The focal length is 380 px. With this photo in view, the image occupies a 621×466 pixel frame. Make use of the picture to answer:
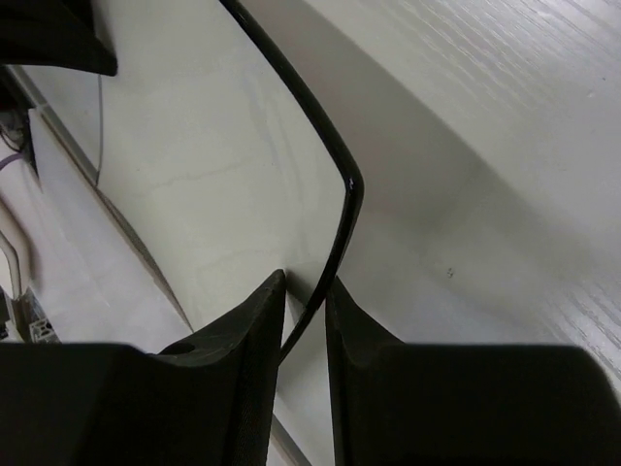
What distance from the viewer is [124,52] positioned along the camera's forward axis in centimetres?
24.0

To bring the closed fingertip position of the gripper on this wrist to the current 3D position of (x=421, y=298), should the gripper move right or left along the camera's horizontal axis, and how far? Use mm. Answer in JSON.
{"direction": "right", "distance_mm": 50}

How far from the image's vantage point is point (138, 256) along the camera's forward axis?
324mm

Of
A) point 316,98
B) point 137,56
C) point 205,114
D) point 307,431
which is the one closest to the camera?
point 316,98

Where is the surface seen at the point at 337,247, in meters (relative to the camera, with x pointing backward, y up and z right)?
(-0.178, -0.008, 0.008)

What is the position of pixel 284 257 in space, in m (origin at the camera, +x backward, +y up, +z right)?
(-0.204, -0.015, -0.018)

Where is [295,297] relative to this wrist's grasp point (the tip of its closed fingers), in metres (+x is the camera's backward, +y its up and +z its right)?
(-0.061, -0.018, -0.007)

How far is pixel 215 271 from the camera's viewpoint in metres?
0.258

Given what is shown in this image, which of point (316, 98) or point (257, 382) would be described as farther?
point (316, 98)

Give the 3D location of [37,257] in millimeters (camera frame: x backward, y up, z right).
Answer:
(-596, -44, -446)

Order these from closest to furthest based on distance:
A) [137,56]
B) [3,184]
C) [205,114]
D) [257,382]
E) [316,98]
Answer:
1. [257,382]
2. [316,98]
3. [205,114]
4. [137,56]
5. [3,184]

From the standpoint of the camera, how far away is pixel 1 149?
480mm

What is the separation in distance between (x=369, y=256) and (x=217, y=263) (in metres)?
0.121

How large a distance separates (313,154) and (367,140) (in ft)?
0.087

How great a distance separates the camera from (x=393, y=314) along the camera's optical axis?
175 mm

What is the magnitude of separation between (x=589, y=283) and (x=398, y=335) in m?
0.082

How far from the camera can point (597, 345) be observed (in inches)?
4.88

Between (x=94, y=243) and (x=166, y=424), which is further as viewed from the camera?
(x=94, y=243)

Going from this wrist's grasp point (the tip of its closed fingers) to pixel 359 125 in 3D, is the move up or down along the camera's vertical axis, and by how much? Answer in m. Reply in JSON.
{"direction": "up", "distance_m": 0.061}

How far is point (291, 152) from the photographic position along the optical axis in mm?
176

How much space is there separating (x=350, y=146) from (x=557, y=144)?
75 mm

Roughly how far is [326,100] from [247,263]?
112mm

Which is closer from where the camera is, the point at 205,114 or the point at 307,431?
the point at 205,114

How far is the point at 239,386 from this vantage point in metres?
0.061

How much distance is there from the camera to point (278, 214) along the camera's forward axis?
0.196 meters

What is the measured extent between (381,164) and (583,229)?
7.2 cm

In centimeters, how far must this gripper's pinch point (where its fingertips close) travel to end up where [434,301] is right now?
5.6
